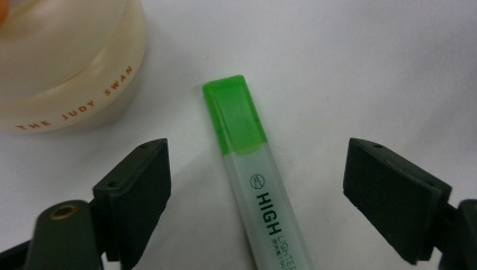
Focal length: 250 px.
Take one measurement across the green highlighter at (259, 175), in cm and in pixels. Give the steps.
Real size: about 2.3 cm
Edge pixels: (232, 185), (275, 170)
Apparent size = sqrt((275 - 232)^2 + (185 - 170)^2) = 46 px
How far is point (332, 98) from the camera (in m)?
0.151
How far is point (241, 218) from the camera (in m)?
0.125
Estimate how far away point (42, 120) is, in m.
0.102
